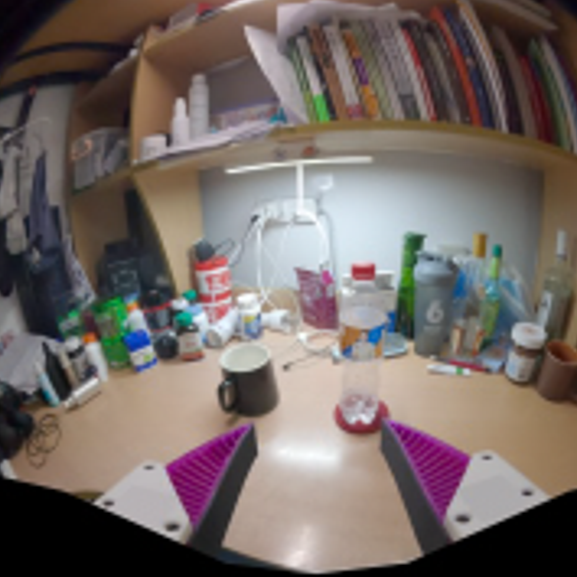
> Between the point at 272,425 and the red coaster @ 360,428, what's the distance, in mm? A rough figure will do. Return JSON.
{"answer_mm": 145}
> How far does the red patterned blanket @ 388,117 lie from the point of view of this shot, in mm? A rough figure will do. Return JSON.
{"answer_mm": null}
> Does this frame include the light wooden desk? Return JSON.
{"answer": true}
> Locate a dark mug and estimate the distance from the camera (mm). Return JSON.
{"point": [249, 379], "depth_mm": 439}
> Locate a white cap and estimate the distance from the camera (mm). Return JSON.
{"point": [526, 334], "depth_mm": 413}
